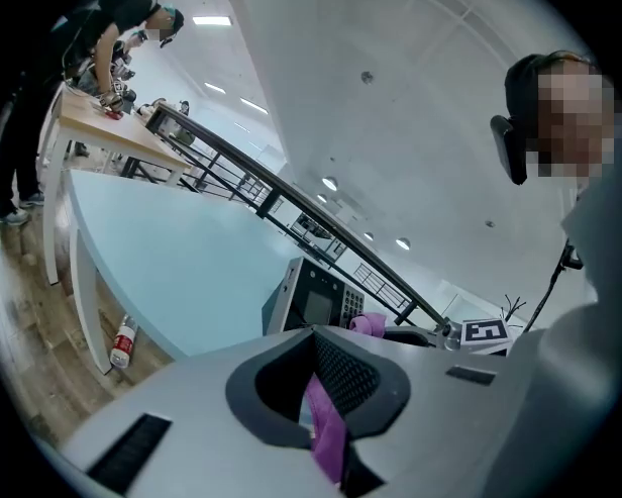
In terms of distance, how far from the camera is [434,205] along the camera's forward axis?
308.2 cm

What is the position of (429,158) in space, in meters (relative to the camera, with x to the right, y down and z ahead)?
(2.342, -1.815, 2.283)

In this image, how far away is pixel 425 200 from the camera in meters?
3.203

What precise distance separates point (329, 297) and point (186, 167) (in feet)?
3.778

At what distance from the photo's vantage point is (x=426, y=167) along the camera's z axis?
250.0 cm

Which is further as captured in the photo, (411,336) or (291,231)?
(291,231)

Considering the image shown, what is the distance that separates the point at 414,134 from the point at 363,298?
3456 millimetres

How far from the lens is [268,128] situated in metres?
4.538

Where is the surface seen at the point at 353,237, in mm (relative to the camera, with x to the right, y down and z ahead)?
(290, -76, 1005)

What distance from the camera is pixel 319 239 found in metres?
8.798

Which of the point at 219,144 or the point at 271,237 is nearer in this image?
the point at 271,237

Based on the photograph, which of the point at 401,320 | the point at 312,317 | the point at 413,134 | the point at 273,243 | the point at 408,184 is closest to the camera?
the point at 312,317

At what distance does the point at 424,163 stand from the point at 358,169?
1.957 m

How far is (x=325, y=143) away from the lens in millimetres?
3962

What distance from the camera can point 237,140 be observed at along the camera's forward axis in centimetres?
472.3

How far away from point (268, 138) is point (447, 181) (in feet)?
18.452

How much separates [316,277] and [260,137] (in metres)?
6.417

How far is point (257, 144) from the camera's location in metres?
4.858

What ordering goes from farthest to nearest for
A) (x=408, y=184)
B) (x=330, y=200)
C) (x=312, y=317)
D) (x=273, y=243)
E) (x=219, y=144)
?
1. (x=330, y=200)
2. (x=408, y=184)
3. (x=219, y=144)
4. (x=273, y=243)
5. (x=312, y=317)

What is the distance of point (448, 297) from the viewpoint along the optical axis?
13.064ft

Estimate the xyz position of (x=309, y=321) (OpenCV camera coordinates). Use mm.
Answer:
(-2, 90, 177)

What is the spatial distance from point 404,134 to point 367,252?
2963 mm

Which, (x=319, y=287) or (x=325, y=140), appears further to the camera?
(x=325, y=140)
